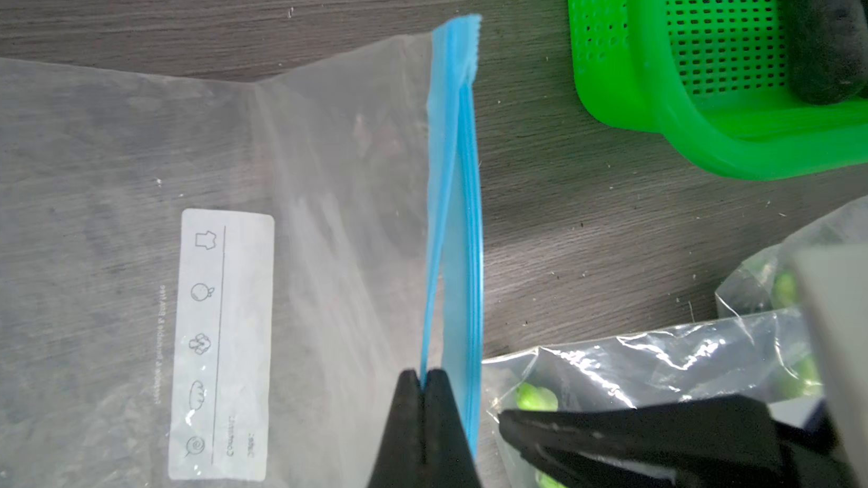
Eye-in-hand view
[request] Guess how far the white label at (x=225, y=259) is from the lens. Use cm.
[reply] about 19.0 cm
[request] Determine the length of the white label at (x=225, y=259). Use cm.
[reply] about 13.7 cm
